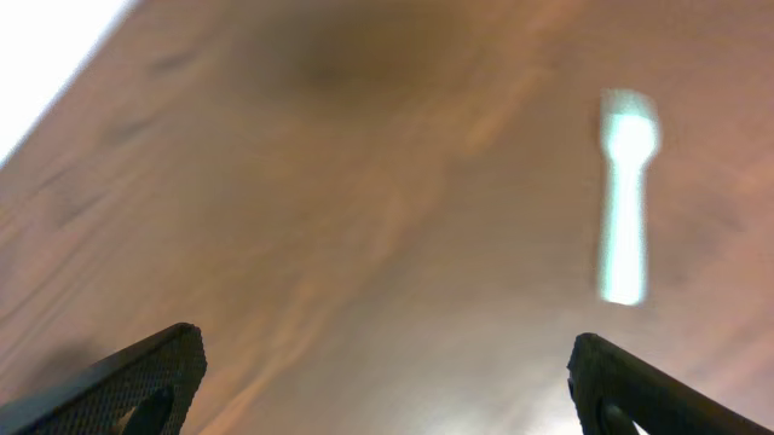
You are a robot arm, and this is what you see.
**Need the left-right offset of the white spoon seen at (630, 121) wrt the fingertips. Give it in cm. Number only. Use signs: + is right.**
+18.4

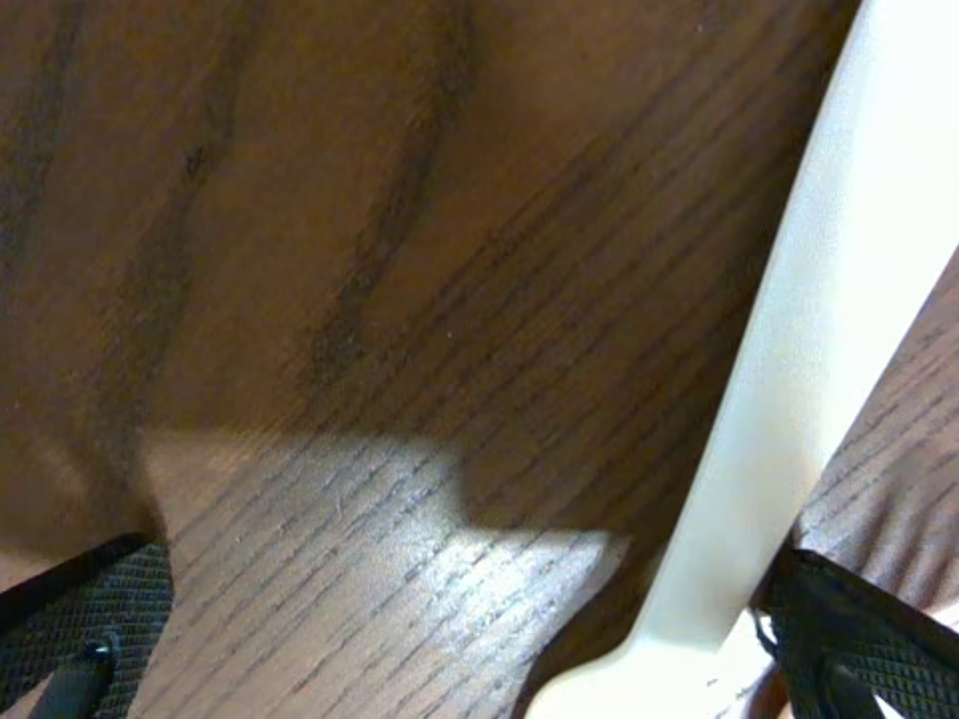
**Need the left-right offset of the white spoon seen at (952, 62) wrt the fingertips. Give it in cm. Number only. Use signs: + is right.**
+5.5

